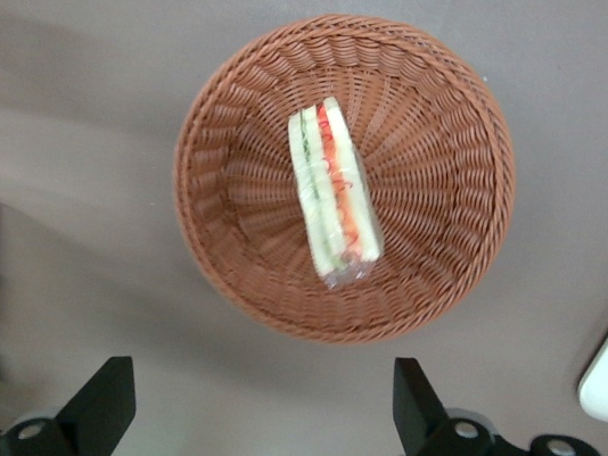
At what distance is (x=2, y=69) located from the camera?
424 millimetres

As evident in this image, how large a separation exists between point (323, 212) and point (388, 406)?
301mm

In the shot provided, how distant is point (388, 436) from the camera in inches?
21.07

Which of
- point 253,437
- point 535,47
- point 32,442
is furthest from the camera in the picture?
point 253,437

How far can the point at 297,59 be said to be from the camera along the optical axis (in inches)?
14.52

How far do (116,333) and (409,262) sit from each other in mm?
347

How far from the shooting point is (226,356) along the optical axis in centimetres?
51.7

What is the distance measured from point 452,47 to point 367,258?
210mm

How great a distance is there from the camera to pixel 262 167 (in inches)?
16.62

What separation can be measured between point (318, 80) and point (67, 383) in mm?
478

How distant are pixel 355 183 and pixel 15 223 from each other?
385 millimetres

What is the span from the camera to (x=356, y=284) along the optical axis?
0.456 m

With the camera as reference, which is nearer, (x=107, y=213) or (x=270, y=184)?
(x=270, y=184)

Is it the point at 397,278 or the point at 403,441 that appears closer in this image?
the point at 403,441

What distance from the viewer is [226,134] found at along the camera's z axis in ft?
1.326

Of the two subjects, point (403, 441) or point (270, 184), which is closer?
point (403, 441)

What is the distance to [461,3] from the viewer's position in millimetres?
373

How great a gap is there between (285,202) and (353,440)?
1.037 ft

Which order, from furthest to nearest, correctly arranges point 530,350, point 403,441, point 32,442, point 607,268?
point 530,350, point 607,268, point 403,441, point 32,442

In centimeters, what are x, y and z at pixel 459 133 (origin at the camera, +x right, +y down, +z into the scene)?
(13.4, -8.2, 38.1)

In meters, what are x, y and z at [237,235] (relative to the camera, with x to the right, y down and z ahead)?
(-0.067, 0.008, 0.446)

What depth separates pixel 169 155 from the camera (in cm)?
44.0

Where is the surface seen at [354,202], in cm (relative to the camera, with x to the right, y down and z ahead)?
(3.8, -1.9, 33.3)
